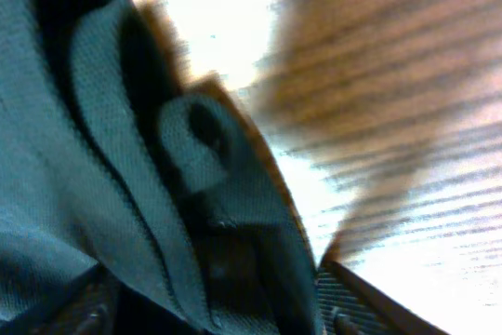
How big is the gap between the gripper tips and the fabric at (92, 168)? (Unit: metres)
~0.052m
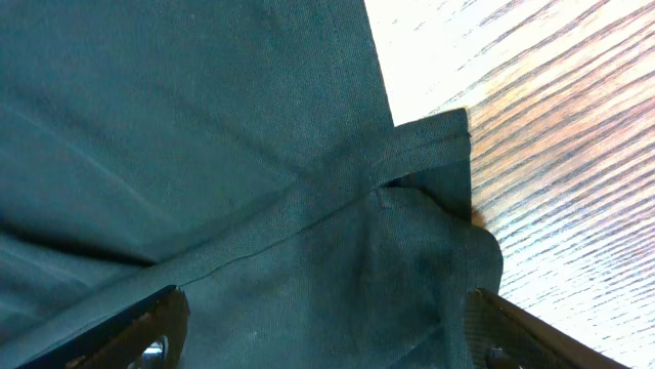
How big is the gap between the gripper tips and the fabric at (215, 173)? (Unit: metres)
~0.122m
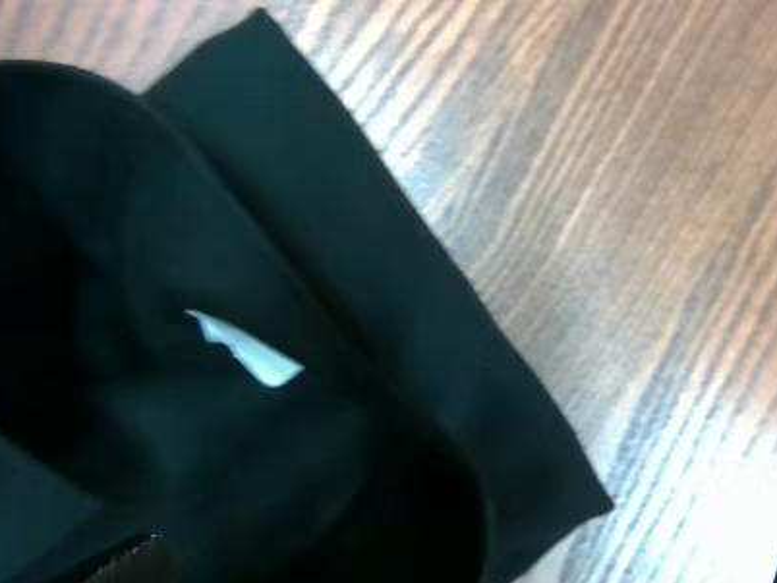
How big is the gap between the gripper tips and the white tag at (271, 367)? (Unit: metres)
~0.136m
